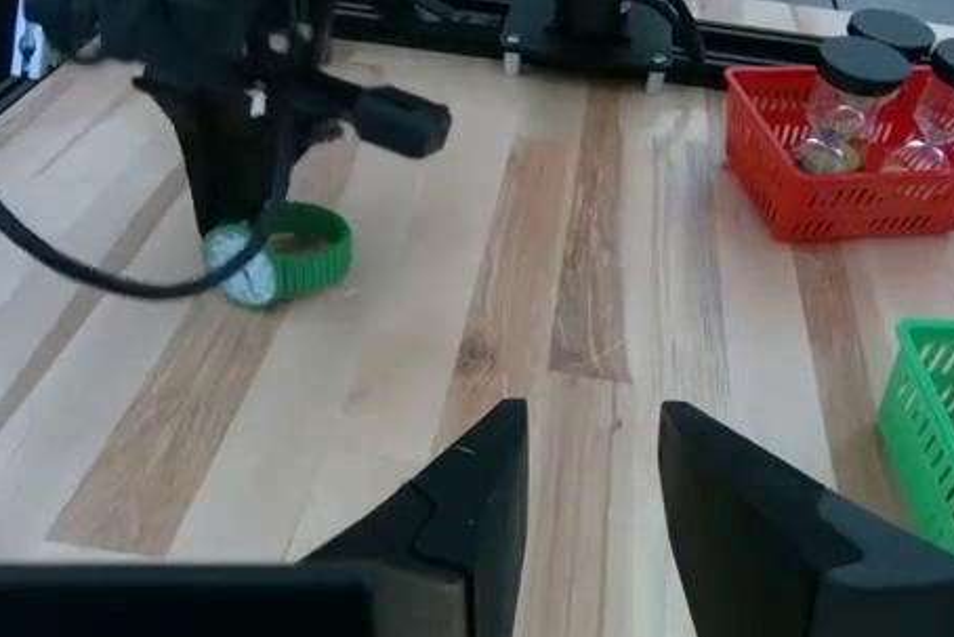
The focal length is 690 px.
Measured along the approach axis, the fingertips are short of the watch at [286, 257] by twenty-two centimetres.
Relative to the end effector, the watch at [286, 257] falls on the left.
